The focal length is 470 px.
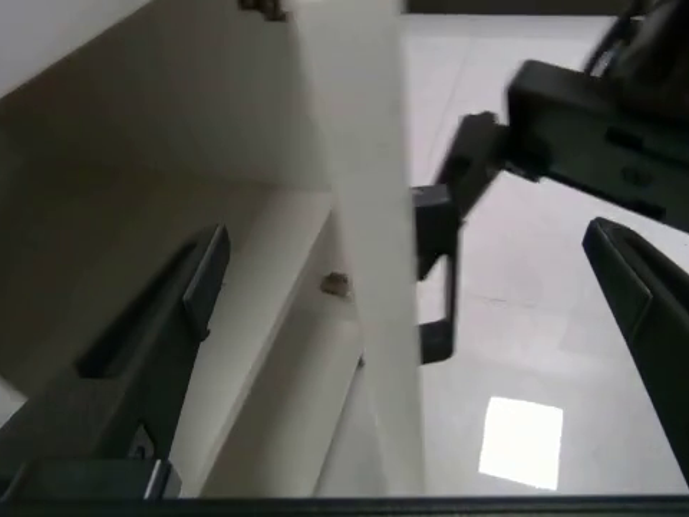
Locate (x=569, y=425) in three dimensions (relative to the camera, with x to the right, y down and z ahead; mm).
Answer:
(288, 214, 575)

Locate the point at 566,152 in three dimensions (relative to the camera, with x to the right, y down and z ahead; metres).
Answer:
(0.083, -0.039, 0.169)

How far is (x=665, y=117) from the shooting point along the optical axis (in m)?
0.139

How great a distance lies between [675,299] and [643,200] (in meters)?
0.094

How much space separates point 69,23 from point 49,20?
1.2 cm

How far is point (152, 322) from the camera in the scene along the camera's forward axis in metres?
0.092

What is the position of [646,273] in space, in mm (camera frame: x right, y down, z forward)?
(65, 3, 96)

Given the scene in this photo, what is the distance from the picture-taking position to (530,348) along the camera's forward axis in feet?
2.065

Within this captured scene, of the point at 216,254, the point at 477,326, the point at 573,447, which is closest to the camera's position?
the point at 216,254

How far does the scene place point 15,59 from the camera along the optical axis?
21.1cm

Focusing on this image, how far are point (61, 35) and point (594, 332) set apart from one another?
0.643 m

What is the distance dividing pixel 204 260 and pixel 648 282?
0.099 m

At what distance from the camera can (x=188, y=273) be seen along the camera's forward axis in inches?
4.25

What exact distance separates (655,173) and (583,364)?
1.754ft

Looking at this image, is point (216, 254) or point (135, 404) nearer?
point (135, 404)

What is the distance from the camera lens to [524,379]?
2.006ft

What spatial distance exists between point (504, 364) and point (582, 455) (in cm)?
14.5

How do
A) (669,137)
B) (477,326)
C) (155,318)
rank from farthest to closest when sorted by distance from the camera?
(477,326)
(669,137)
(155,318)

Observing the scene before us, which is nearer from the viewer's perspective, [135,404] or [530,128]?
[135,404]

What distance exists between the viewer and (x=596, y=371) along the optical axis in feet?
1.997

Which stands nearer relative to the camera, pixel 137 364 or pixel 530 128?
pixel 137 364

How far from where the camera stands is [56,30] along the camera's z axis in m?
0.225

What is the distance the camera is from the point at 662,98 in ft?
0.451
